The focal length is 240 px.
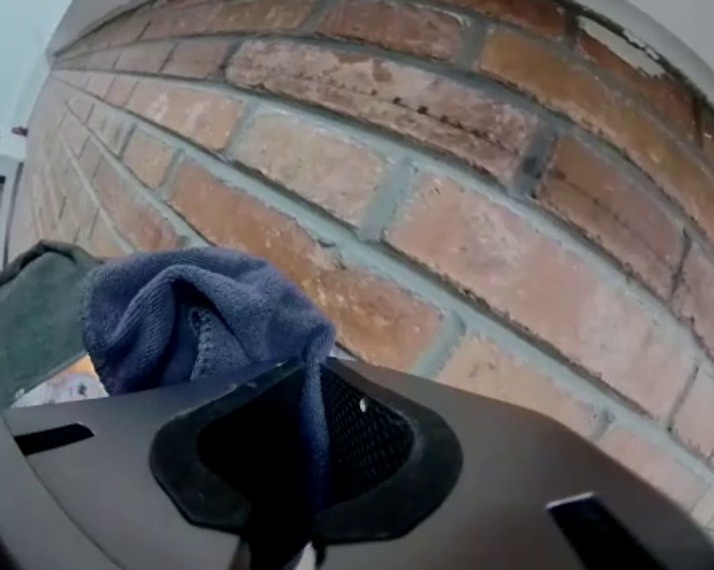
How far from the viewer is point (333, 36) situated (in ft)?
0.383

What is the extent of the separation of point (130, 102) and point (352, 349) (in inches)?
15.03

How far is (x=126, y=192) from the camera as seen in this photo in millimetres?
173

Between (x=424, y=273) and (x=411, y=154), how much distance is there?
6.2 centimetres

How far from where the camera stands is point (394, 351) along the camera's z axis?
12.9cm

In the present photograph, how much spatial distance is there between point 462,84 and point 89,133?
1.693 feet

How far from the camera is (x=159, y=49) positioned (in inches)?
6.13

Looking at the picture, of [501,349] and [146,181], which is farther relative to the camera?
[146,181]

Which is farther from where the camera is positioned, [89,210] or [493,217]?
[89,210]

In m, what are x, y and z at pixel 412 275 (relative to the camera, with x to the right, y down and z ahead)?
(0.028, -0.005, 0.124)

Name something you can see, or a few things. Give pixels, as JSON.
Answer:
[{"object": "blue cloth", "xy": [196, 314]}]

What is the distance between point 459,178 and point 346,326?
0.317 feet

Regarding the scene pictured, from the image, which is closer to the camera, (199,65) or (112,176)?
(199,65)

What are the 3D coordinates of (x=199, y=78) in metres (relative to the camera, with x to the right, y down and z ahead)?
(-0.138, -0.187, 0.143)

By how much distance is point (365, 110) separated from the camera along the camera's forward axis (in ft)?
0.393

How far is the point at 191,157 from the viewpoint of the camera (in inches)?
5.90

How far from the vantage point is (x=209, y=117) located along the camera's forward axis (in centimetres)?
14.3

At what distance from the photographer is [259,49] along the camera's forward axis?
0.129 metres
